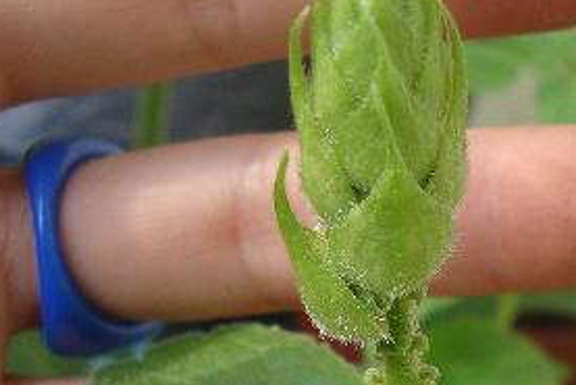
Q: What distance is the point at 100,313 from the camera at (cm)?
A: 25.7cm.
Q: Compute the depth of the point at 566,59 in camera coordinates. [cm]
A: 32.8cm.
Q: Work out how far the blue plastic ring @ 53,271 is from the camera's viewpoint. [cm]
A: 25.2cm.
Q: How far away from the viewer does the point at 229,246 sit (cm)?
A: 25.1cm.
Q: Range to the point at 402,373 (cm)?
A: 18.4cm.
